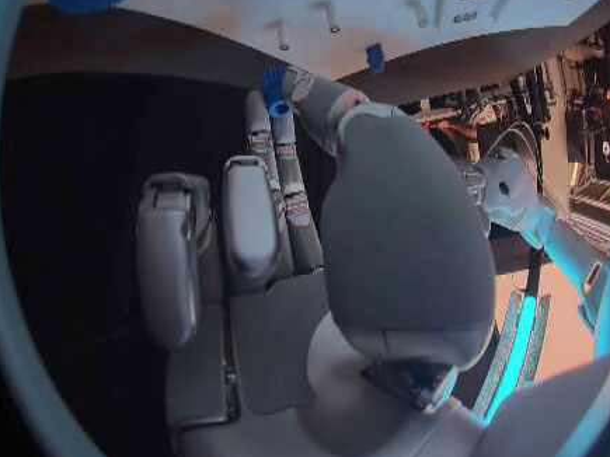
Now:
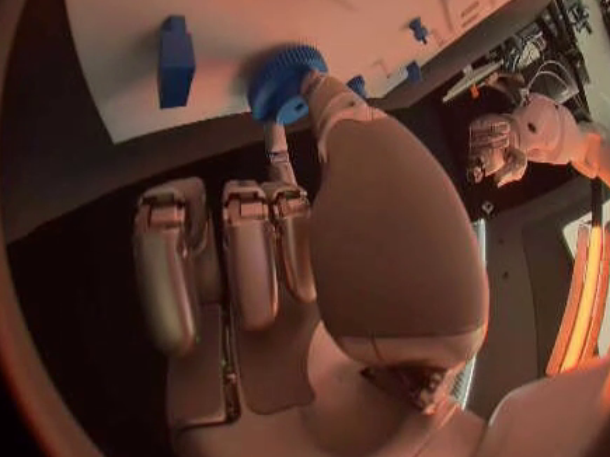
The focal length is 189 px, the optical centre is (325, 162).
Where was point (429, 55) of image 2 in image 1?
[401, 50]
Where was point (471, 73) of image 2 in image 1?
[428, 110]
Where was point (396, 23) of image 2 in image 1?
out of view
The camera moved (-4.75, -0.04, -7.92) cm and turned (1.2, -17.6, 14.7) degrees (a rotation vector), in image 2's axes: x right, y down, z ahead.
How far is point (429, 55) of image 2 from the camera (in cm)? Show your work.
Same point in image 1: (401, 50)
Lens distortion: too large to triangulate
Depth by eye ≈ 26.0 cm
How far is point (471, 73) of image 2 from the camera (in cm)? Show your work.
Same point in image 1: (428, 110)
Lens distortion: too large to triangulate
Depth by eye ≈ 115.3 cm
